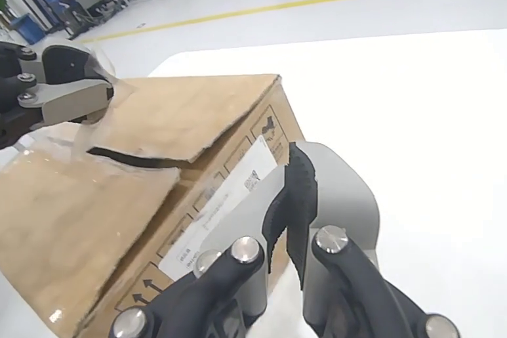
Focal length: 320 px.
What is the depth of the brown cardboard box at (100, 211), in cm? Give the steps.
Physical span: about 23.5 cm
Opposite edges: (19, 293), (236, 76)
Span in pixels = sqrt((236 - 19)^2 + (293 - 76)^2) = 307 px
Depth = focal length * physical span / span in pixels = 320 * 23.5 / 307 = 24.5 cm
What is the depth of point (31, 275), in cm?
21.3
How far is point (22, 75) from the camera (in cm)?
18.5
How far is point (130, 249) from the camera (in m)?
0.202
